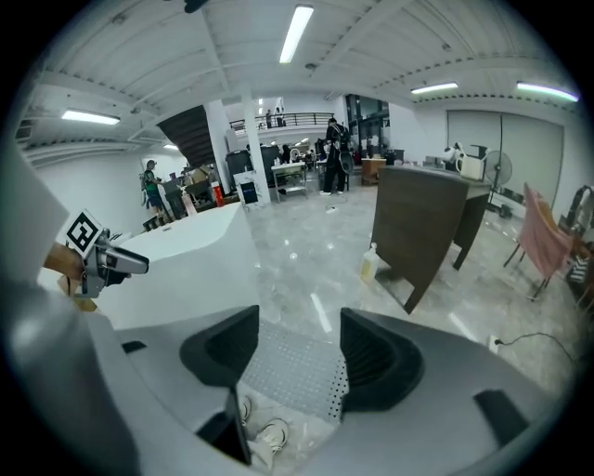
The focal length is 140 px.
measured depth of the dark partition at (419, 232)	0.52 m
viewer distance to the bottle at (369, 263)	0.84 m
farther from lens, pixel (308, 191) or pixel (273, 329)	pixel (308, 191)
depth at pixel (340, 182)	2.98 m
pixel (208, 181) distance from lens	2.48 m
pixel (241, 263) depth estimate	0.74 m
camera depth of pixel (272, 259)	1.31 m
